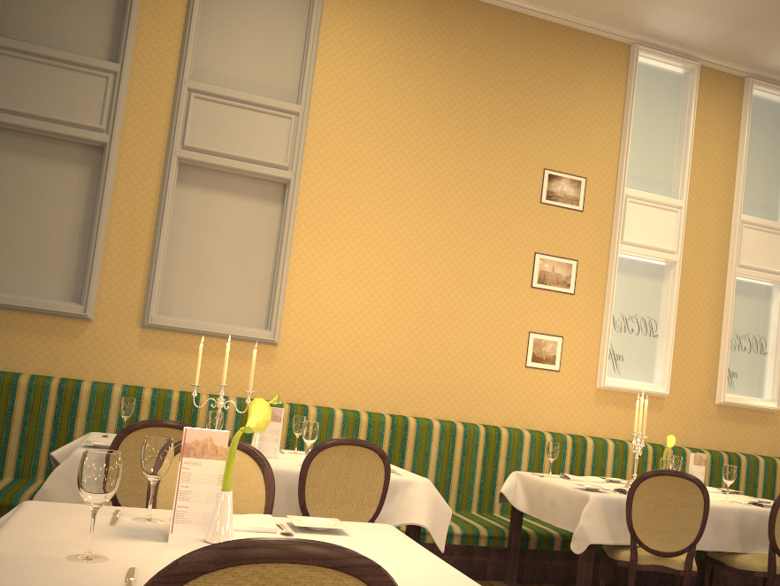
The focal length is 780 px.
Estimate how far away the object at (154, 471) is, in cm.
216.1
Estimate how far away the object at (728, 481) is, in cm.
494.2
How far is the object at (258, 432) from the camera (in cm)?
449.5
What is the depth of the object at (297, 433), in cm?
472.0
